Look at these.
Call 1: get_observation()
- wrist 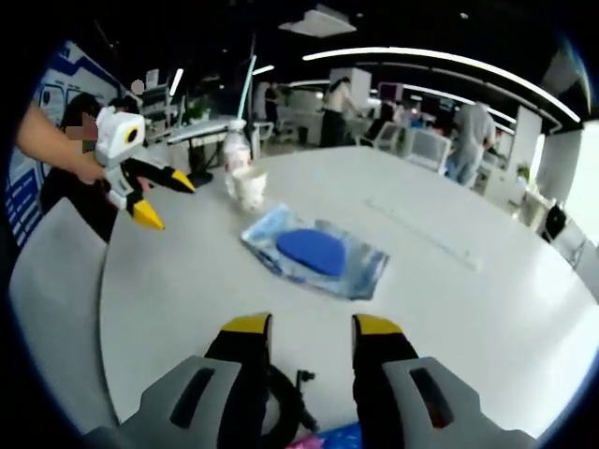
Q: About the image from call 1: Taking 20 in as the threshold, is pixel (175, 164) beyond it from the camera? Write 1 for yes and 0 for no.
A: 1
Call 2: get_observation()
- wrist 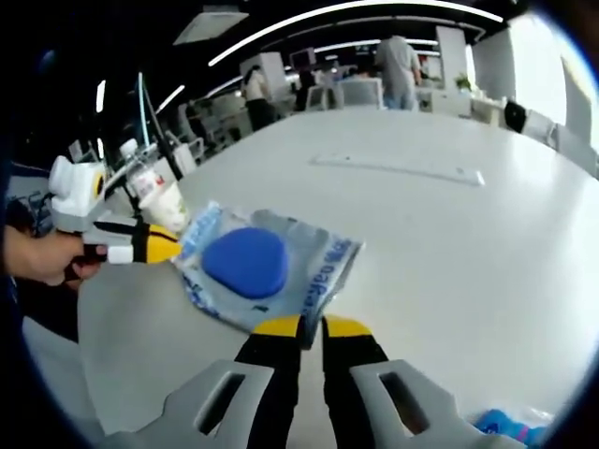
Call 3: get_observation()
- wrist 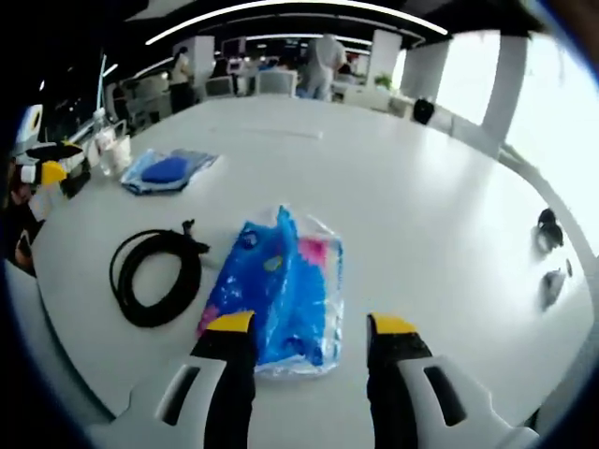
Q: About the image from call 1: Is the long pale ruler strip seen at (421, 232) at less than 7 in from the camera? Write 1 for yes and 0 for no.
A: 0
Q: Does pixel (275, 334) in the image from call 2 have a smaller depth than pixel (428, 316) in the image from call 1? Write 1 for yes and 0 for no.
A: 1
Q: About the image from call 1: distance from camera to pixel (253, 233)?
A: roughly 12.2 in
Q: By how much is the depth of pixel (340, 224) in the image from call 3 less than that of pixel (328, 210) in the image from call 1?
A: 6.9 in
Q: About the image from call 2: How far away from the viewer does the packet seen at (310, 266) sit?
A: roughly 6.3 in
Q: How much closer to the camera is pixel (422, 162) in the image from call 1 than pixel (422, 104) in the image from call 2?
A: 17.6 in
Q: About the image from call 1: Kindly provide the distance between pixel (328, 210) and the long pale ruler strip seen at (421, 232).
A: roughly 7.9 in
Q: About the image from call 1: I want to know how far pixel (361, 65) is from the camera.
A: roughly 152.7 in
